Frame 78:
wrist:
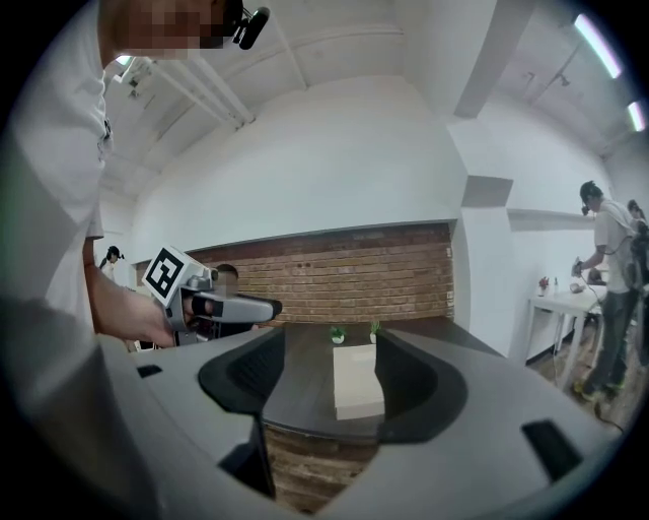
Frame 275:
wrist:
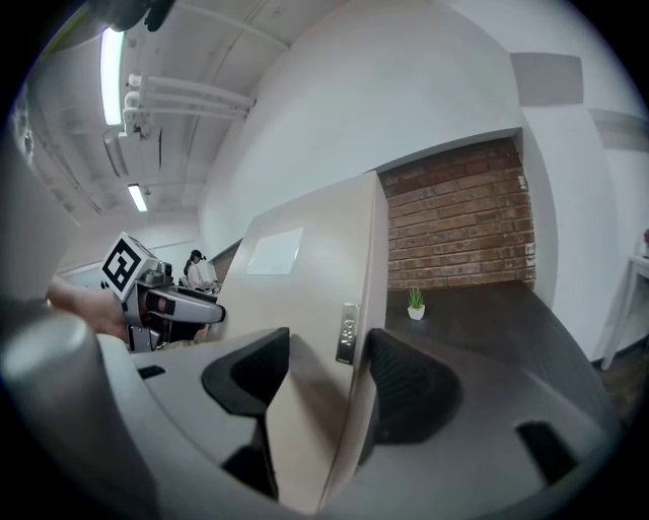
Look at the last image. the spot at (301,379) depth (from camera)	0.087 metres
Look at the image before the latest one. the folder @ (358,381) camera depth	0.400 metres
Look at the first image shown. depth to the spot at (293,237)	1.199 metres
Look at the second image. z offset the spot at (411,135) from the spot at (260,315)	0.397 metres
